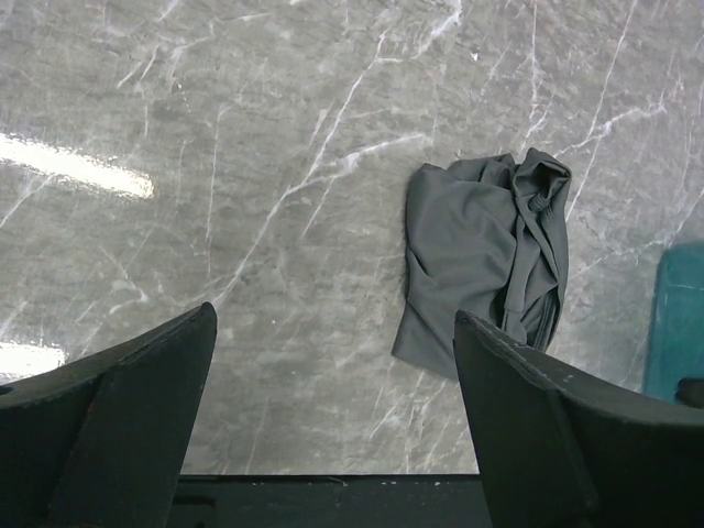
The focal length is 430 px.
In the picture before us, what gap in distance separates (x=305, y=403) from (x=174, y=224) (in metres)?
0.171

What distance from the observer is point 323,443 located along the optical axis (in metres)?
0.357

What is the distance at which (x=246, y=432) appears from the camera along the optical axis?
1.067ft

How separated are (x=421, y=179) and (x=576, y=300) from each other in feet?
0.922

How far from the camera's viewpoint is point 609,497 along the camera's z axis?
0.063 m

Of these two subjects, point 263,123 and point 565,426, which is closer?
point 565,426

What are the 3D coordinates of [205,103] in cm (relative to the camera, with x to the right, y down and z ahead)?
(-10.4, -11.7, 30.7)

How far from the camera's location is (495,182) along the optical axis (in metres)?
0.414

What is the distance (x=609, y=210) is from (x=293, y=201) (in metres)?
0.431

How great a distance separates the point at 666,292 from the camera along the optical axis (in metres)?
0.593

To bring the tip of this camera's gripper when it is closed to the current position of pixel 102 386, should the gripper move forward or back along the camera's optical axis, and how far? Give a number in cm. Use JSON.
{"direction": "back", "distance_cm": 6.6}

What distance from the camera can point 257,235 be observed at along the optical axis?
0.327 m

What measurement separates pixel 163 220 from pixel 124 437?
0.229m

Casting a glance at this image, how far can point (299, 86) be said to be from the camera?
13.45 inches

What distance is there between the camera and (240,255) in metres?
0.321

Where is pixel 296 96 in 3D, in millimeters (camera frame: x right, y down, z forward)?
(-43, -135, 340)

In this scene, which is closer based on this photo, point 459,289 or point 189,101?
point 189,101

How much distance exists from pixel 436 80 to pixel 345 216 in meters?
0.165

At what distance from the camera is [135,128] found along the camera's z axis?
0.286 metres

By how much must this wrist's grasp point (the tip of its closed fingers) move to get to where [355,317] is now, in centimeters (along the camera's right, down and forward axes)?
(1.1, 2.5, 22.0)

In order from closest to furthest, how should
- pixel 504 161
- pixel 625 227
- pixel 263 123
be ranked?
pixel 263 123 → pixel 504 161 → pixel 625 227

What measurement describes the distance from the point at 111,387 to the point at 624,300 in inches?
24.86

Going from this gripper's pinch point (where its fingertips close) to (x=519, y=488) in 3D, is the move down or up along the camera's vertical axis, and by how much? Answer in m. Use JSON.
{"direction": "down", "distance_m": 0.030}

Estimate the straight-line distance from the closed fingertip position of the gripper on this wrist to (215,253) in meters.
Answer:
0.189

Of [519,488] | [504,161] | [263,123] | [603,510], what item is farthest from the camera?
[504,161]

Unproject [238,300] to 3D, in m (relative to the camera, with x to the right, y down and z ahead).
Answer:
(-0.084, 0.025, 0.321)

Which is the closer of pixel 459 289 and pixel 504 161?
pixel 459 289
